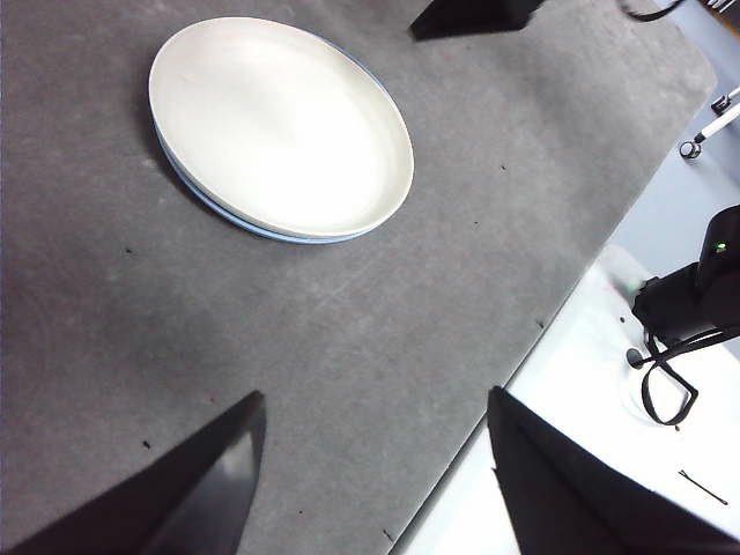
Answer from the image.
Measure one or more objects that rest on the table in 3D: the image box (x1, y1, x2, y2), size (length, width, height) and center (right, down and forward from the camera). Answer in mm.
1. white plate: [149, 17, 413, 237]; [195, 183, 28]; [-60, -116, 416] mm

